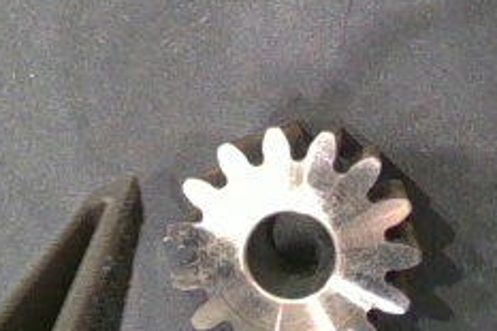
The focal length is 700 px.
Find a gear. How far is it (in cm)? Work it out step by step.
Position in the image: (295, 253)
Endpoints: (190, 251), (419, 251)
Size in pixels = 419 - 190 = 229 px
Actual size ≈ 3.9 cm
Depth = focal length · actual size / size in pixels = 700 · 3.9 / 229 = 11.9 cm
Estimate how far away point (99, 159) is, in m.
0.14
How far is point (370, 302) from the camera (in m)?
0.12
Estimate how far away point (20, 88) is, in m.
0.14
